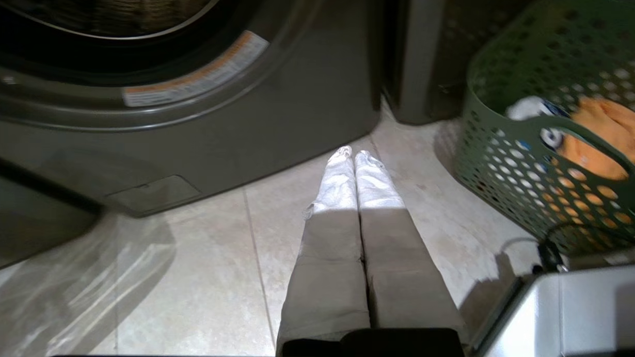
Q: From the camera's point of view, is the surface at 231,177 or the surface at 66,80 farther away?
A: The surface at 231,177
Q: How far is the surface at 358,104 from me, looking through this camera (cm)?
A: 70 cm
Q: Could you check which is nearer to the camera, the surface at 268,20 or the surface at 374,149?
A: The surface at 268,20
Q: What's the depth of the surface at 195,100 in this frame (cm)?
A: 56 cm
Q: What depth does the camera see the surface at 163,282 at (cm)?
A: 75 cm
